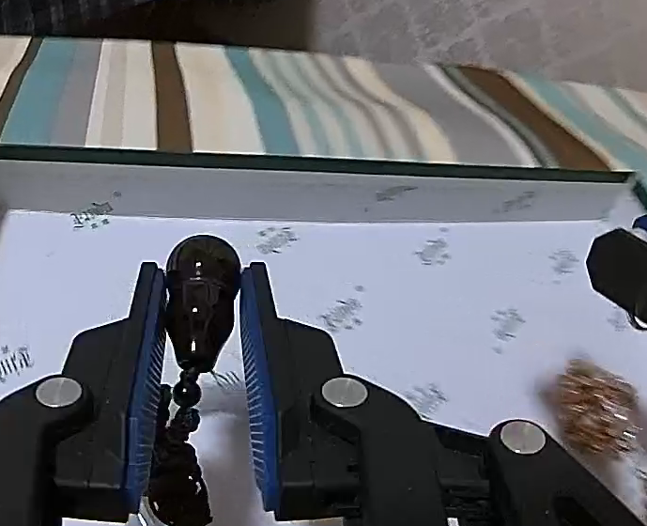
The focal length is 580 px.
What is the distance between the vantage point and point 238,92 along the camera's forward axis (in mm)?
303

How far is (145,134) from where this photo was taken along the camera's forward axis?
0.254 metres

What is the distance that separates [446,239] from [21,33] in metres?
0.545

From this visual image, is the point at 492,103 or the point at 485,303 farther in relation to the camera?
the point at 492,103

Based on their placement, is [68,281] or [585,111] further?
[585,111]

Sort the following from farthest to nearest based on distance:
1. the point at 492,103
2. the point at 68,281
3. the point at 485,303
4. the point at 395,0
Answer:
the point at 395,0
the point at 492,103
the point at 485,303
the point at 68,281

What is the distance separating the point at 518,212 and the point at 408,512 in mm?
246

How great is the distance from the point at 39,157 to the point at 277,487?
178 millimetres

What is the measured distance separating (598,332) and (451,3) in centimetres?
71.5

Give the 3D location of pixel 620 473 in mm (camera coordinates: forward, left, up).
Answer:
(214, -129, -95)

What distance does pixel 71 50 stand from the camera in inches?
12.34

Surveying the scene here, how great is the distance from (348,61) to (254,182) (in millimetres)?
201

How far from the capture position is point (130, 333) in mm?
92

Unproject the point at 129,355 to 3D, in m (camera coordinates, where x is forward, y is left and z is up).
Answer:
(0.087, 0.030, -0.015)

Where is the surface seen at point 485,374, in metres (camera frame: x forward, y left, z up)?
(0.229, -0.067, -0.047)

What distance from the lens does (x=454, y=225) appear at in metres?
0.276

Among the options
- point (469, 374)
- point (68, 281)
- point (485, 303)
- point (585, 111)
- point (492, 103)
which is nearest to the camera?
point (68, 281)

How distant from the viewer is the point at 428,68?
1.357 feet

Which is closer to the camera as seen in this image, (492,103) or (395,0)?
(492,103)

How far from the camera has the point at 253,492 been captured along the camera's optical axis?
0.177 metres

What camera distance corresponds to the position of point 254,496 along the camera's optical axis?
0.176 meters

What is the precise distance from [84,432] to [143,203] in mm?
167

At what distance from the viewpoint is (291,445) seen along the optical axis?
74mm
